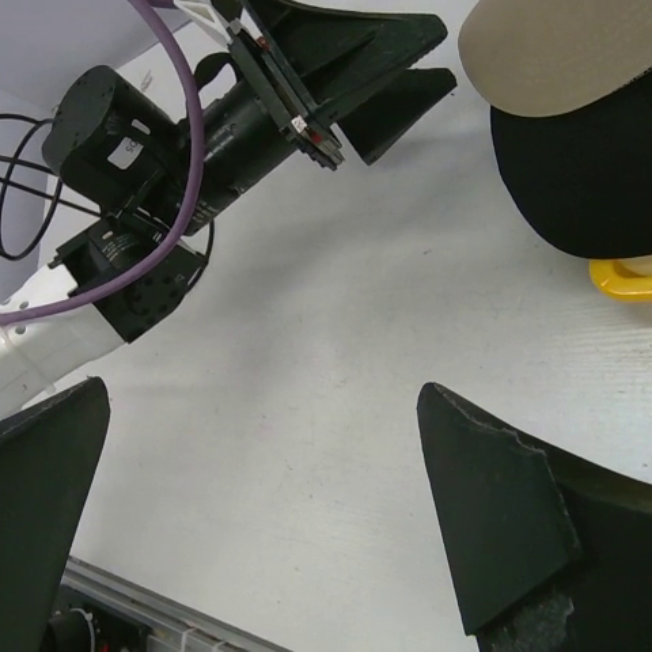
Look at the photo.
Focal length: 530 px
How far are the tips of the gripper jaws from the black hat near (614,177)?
around 229 millimeters

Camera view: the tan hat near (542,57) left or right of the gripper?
right

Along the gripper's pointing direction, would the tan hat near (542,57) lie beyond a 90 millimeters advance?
yes

